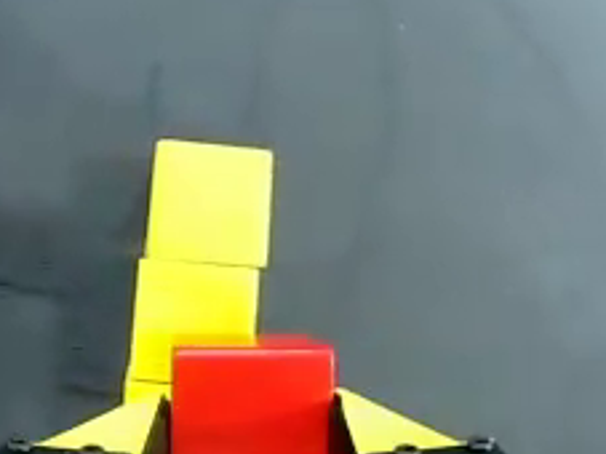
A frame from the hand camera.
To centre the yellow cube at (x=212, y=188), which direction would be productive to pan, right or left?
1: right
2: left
2: left
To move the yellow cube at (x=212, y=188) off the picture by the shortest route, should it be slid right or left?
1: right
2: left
2: left
